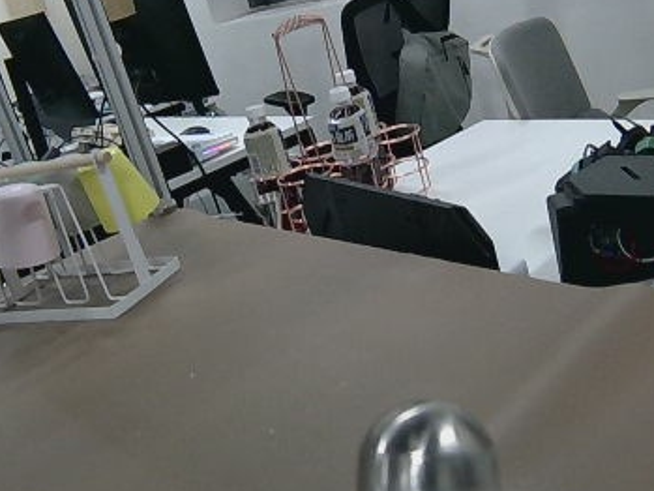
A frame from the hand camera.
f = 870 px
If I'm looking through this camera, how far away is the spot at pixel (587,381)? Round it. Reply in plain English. I'd estimate 60 cm.
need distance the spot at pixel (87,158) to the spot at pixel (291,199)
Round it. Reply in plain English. Estimated: 35 cm.
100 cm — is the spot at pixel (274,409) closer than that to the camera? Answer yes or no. yes
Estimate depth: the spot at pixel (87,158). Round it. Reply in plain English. Approximately 99 cm.
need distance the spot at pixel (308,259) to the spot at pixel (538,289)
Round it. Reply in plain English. Straight line: 31 cm.
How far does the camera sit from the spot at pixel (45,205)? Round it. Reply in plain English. Maybe 101 cm.
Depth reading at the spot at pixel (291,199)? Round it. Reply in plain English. The camera is 127 cm from the spot at pixel (291,199).
